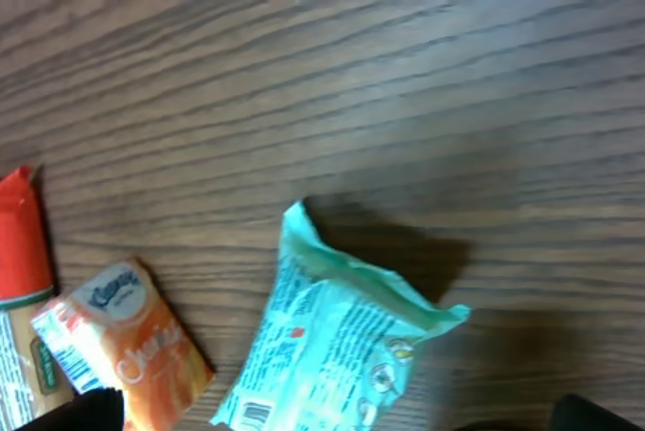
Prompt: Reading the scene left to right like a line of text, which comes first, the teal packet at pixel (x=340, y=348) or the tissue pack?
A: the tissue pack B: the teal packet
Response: A

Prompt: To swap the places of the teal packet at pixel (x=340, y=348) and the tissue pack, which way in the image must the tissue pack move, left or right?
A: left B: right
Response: B

